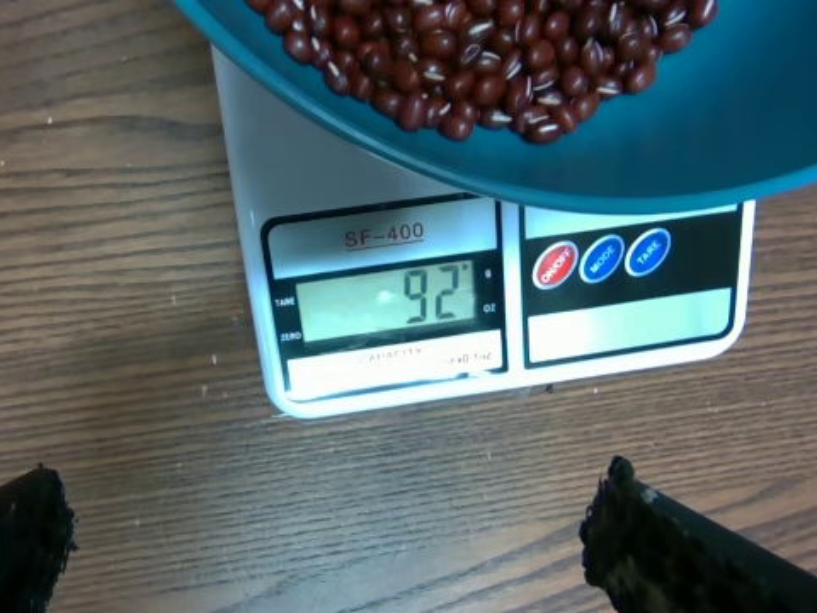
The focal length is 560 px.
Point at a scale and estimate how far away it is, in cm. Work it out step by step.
Location: (438, 292)
Edges: (238, 228), (703, 359)
Size in pixels = sqrt((703 - 238)**2 + (359 - 228)**2) = 483 px
Physical size ~ 15.1 cm
Depth = focal length * physical size / size in pixels = 560 * 15.1 / 483 = 17.5 cm
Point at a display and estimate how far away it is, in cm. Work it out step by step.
Location: (404, 298)
Edges: (300, 312), (474, 289)
Size in pixels = sqrt((474 - 300)**2 + (312 - 289)**2) = 176 px
Physical size ~ 5.2 cm
Depth = focal length * physical size / size in pixels = 560 * 5.2 / 176 = 16.5 cm
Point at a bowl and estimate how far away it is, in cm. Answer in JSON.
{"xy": [756, 120], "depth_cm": 10.1}
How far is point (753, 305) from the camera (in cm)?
18.9
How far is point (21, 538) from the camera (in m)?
0.082
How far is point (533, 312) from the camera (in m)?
0.167
